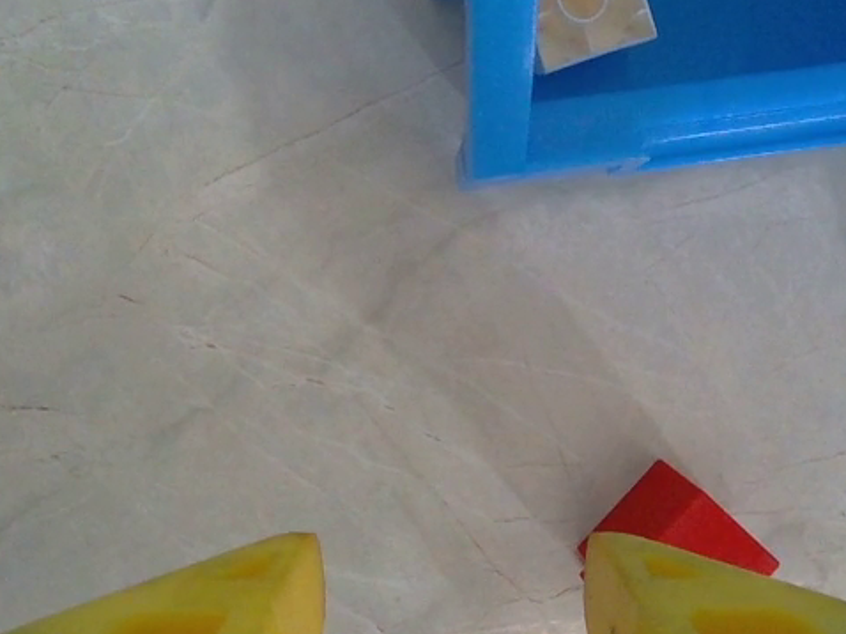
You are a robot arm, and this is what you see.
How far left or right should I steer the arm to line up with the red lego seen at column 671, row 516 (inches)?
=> 2.4 inches to the right
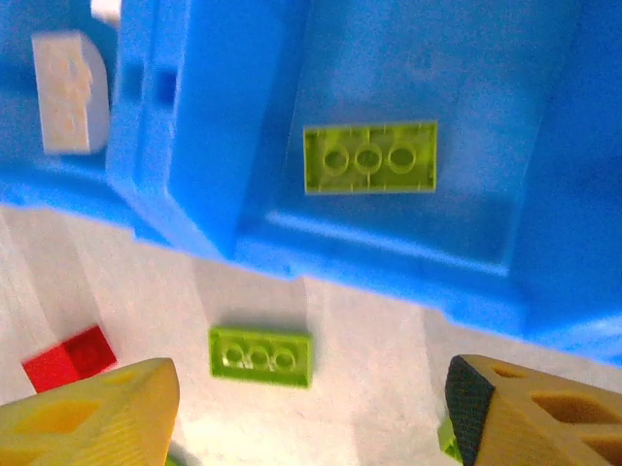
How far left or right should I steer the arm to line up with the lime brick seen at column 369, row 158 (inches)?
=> 1.1 inches to the right
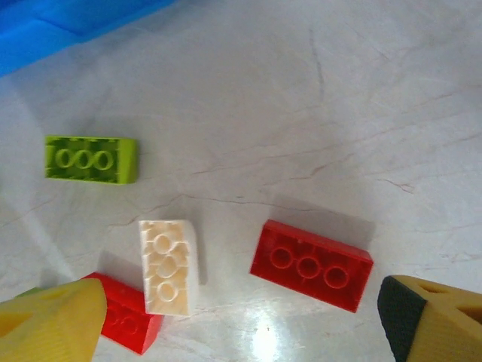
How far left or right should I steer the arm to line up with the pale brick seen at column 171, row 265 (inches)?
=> 1.8 inches to the left
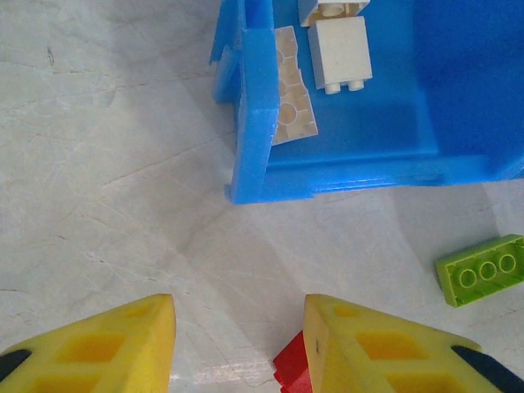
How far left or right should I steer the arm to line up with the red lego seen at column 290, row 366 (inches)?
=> 1.3 inches to the right
